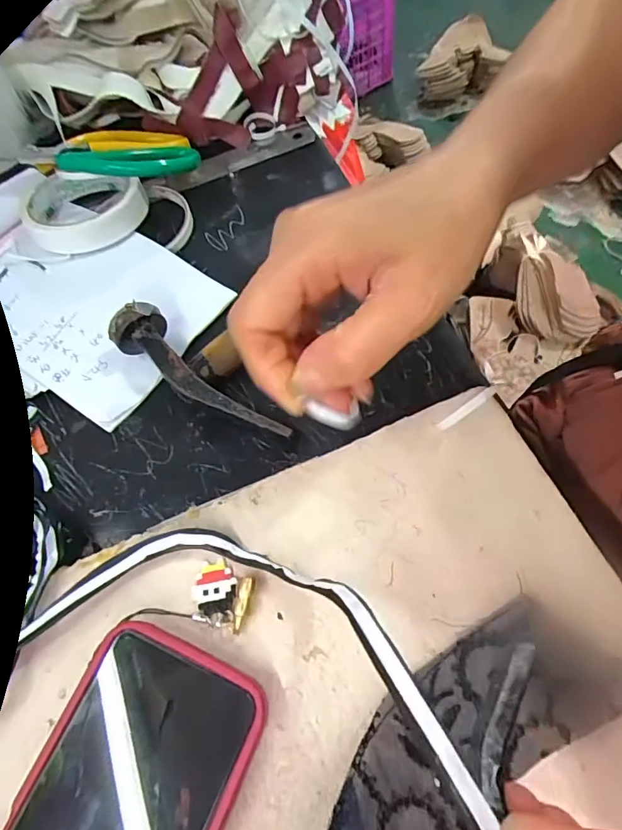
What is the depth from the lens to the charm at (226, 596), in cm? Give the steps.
Edge pixels: (225, 560), (200, 621)
Actual size parallel to the image plane ~ 3.1 cm
Size in the image = sqrt((225 - 200)**2 + (621 - 560)**2) = 66 px
Focal length ~ 480 px
Depth = focal length * actual size / size in the image = 480 * 3.1 / 66 = 22.5 cm
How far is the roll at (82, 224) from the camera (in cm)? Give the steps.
Edge pixels: (21, 208), (147, 214)
Actual size parallel to the image plane ~ 9.6 cm
Size in the image = sqrt((147 - 21)**2 + (214 - 208)**2) = 126 px
Depth = focal length * actual size / size in the image = 480 * 9.6 / 126 = 36.6 cm
